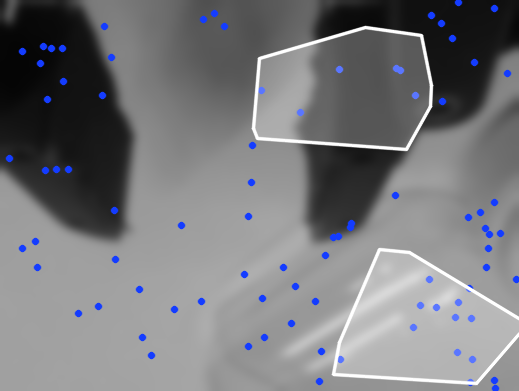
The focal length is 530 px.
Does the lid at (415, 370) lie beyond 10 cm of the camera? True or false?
True.

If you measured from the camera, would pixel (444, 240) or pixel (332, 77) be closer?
Pixel (332, 77).

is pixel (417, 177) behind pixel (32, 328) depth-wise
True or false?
False.

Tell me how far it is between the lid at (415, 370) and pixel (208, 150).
Approximately 10.7 cm.

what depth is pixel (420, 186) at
Approximately 14.5 cm.

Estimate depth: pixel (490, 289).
Approximately 15.5 cm.

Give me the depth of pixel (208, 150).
Approximately 13.6 cm.

